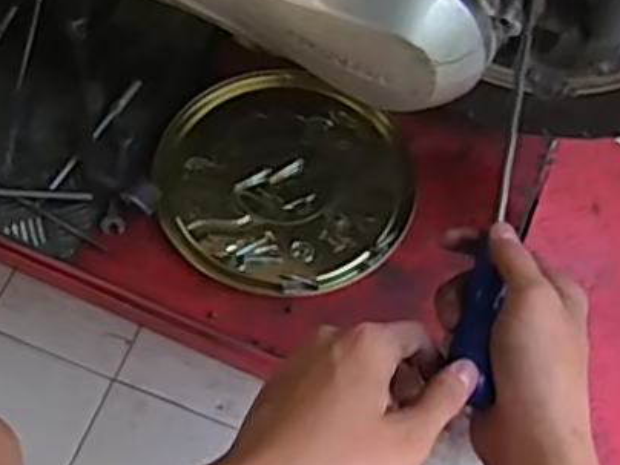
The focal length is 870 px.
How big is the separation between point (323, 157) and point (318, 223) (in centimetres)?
7.5

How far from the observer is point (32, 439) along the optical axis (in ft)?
3.53

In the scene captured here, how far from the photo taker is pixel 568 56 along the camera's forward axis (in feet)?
2.21

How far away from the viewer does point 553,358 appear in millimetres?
418

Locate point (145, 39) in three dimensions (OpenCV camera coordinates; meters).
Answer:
(-0.182, -0.214, 0.940)

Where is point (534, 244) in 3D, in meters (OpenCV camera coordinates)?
(0.268, 0.014, 1.062)

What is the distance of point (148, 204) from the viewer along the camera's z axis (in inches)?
32.96

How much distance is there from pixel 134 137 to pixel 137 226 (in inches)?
4.28

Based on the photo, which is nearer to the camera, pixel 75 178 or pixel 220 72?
pixel 75 178

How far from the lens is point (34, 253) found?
846 mm

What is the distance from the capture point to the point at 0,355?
3.701 feet

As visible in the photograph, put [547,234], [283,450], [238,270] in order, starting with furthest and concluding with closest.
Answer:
1. [547,234]
2. [238,270]
3. [283,450]

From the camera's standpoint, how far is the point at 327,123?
0.91m

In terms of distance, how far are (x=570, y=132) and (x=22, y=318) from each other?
73.8 centimetres

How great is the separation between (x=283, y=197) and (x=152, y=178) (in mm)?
134

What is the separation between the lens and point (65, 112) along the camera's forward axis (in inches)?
35.17

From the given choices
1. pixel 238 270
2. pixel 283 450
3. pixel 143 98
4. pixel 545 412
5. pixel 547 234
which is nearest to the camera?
pixel 283 450

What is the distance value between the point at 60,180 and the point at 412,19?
1.386 feet

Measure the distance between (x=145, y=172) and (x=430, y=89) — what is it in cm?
35.3

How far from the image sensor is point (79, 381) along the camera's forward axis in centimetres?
111.4

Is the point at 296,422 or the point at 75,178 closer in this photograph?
the point at 296,422

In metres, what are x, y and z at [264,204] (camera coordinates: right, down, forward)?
(-0.046, -0.028, 0.867)

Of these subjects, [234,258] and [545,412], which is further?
[234,258]
